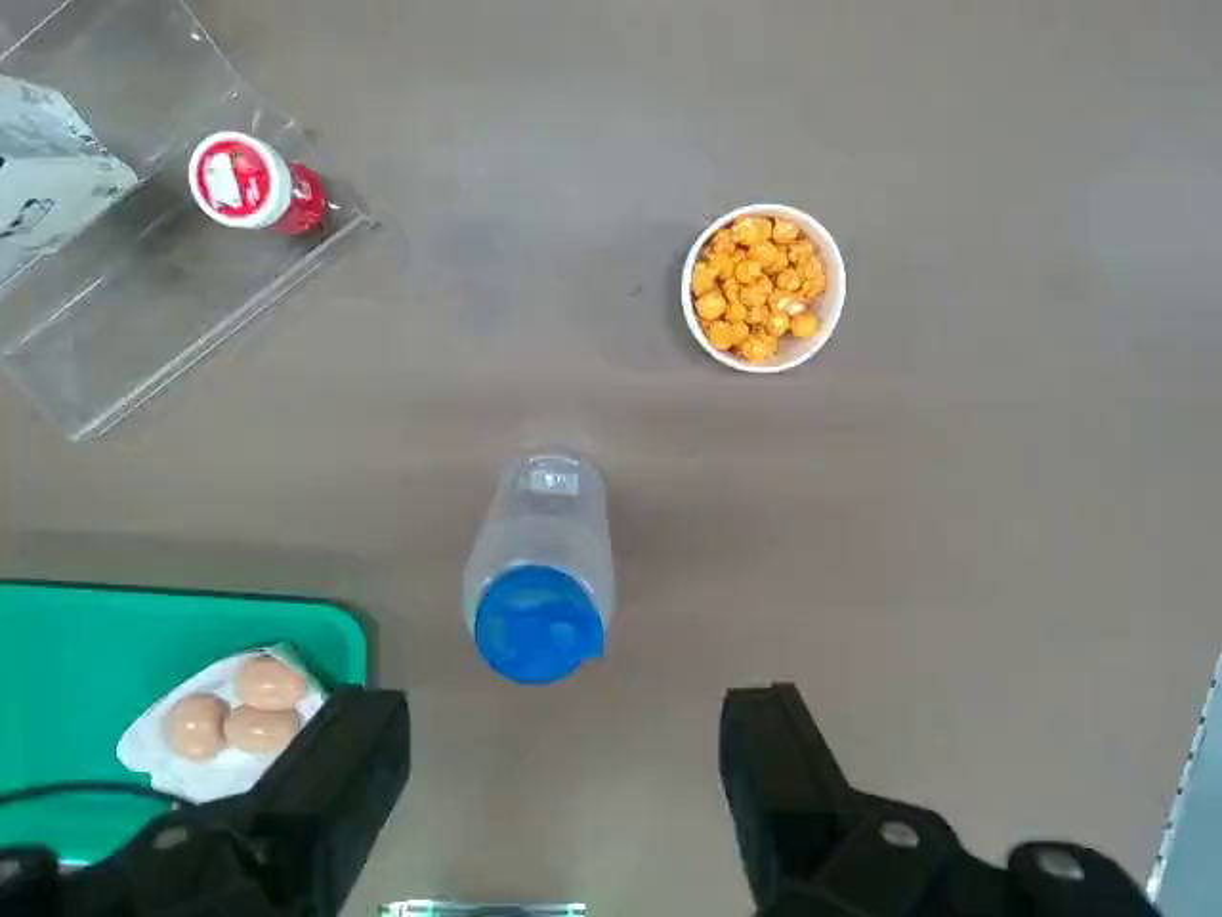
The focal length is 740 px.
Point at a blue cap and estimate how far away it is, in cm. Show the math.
Location: (537, 616)
Edge pixels: (480, 650), (589, 596)
Span in pixels = √((589 - 480)² + (650 - 596)²) = 122 px
Actual span ≈ 6.2 cm
Depth = focal length × actual span / span in pixels = 740 × 6.2 / 122 = 37.6 cm
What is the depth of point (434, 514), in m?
0.613
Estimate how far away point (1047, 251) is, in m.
0.587
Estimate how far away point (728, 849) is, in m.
0.703
